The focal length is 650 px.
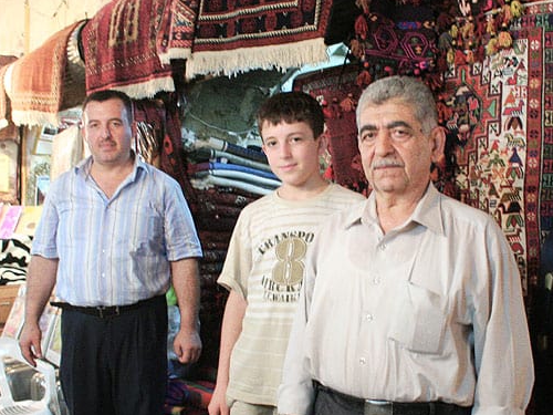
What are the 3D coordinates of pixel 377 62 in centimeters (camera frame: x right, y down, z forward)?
(43, -60, 272)

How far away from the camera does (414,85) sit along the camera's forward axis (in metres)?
1.45

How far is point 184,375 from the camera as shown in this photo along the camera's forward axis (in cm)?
337

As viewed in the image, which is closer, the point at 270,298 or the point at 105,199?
the point at 270,298

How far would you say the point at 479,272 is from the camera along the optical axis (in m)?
1.35

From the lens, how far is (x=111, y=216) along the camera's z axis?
8.93 feet

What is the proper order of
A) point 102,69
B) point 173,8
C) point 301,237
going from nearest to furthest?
point 301,237 < point 173,8 < point 102,69

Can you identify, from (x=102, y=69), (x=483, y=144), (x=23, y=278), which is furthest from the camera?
(x=23, y=278)

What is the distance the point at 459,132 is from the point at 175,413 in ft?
6.04

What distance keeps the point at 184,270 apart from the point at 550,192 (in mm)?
1520

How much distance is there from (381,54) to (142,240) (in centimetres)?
125

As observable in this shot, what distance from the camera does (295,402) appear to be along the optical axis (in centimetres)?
155

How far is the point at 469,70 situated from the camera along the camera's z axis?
267 centimetres

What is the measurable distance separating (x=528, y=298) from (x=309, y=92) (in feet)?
4.96

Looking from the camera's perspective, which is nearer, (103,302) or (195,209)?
(103,302)

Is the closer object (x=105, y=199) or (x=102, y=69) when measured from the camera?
(x=105, y=199)

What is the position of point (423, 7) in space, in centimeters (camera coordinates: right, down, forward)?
(63, -86, 278)

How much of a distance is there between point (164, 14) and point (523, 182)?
7.05 ft

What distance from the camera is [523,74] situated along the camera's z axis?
2.47 metres

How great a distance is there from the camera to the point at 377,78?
2.73 meters

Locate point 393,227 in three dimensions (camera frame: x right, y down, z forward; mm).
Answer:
(267, 45, 1460)

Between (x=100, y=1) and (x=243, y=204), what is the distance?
3.10m

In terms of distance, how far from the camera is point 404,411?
1338 mm
